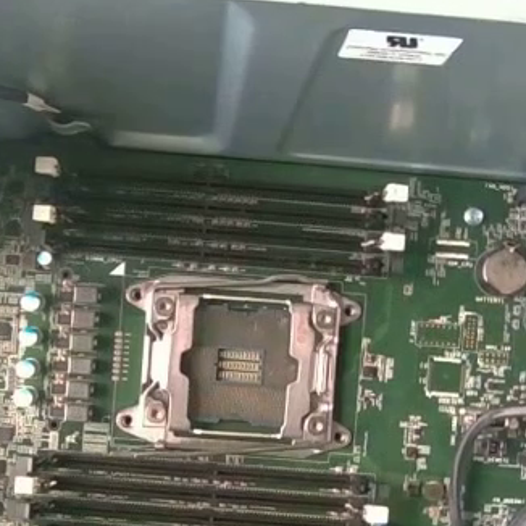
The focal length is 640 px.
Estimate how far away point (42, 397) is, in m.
0.285
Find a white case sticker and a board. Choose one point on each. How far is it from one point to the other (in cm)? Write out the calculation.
White case sticker: at (363, 44), depth ≈ 17.4 cm
Board: at (439, 350), depth ≈ 28.5 cm
Gap in the image plane ≈ 10.7 cm
Depth gap = 28.5 - 17.4 = 11.1 cm
Total distance = √(gap in the image plane² + depth gap²) = √(10.7² + 11.1²) = 15.4 cm
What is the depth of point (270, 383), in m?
0.282
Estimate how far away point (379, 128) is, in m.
0.238
